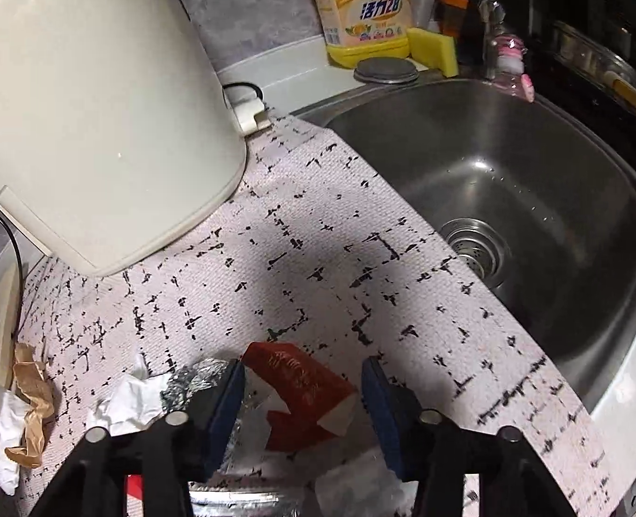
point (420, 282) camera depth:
15.4 cm
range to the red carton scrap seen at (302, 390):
10.7 cm
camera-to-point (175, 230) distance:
19.5 cm
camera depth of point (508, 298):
30.2 cm
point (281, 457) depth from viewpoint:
11.7 cm
